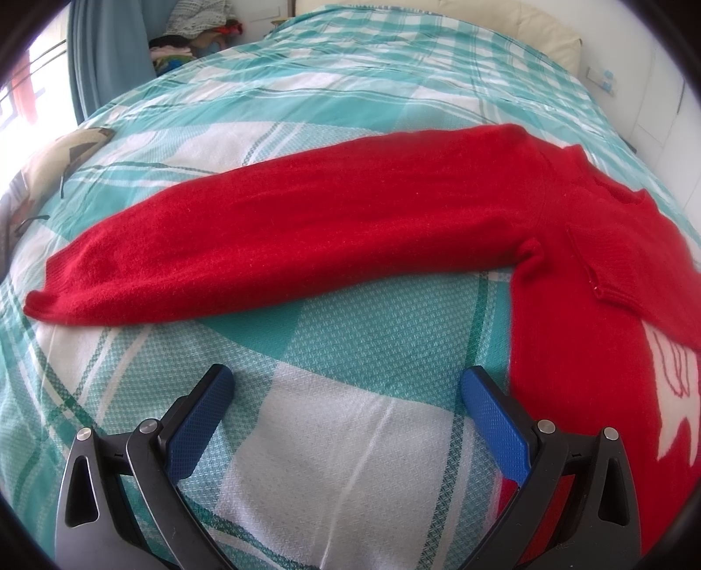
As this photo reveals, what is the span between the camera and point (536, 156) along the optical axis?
0.545 feet

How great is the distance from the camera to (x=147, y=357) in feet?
0.297

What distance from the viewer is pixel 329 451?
0.073 meters

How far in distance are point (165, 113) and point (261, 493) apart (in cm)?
43.7

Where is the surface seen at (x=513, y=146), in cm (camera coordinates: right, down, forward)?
(13.7, -11.8, 16.7)

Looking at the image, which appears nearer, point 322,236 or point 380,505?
point 380,505

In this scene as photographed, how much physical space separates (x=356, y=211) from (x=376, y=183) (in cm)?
2.5

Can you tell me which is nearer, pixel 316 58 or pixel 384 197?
pixel 384 197

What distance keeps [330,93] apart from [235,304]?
9.59 inches

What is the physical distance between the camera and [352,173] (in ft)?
0.470

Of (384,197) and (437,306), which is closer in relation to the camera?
(437,306)

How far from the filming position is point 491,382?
0.077 m

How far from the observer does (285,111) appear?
0.203m

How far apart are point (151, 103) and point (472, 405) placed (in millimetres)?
614

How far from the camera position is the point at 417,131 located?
16.9 centimetres

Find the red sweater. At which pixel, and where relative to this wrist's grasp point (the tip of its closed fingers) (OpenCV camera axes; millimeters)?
(570, 307), offset (113, -26, -29)

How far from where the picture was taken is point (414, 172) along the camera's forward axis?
14.4cm

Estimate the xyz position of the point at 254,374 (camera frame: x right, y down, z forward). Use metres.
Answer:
(-0.032, 0.029, 0.089)

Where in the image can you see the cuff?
(48, 285)
